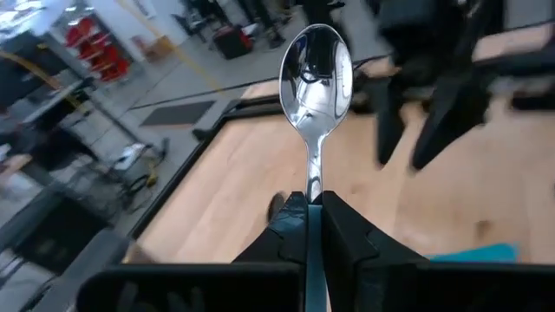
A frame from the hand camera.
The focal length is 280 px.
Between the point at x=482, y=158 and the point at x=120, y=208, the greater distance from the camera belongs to the point at x=120, y=208.
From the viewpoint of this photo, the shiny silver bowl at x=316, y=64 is 4.5 inches away.
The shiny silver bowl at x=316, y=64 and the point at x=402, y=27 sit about 6.2 inches from each other.
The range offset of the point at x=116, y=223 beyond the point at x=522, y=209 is 85.5 inches.
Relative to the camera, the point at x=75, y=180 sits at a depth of 120.0 inches.
